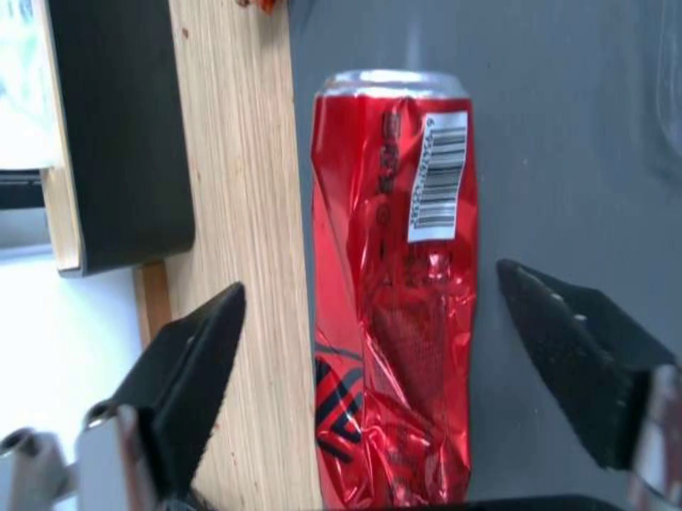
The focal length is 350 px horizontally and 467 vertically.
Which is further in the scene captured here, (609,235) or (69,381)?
(69,381)

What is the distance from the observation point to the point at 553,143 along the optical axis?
130 mm

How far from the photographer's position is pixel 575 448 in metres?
0.14

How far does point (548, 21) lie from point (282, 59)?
5.53 inches

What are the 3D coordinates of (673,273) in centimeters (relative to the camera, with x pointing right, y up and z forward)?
(11.1, -0.4, 11.3)

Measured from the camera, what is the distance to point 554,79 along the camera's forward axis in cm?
12.7

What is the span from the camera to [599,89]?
11.9 cm

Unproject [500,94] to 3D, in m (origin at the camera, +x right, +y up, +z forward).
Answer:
(0.065, 0.049, 0.139)

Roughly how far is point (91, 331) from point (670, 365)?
0.32 m

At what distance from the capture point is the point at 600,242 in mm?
124

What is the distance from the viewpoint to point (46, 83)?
0.717ft

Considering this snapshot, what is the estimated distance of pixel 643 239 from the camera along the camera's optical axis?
11.6 centimetres

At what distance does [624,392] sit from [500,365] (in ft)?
0.27

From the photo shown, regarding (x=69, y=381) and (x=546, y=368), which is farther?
(x=69, y=381)

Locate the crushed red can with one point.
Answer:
(395,285)

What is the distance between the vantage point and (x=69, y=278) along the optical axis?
0.810ft

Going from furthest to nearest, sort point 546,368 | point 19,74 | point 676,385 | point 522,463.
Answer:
1. point 19,74
2. point 522,463
3. point 546,368
4. point 676,385
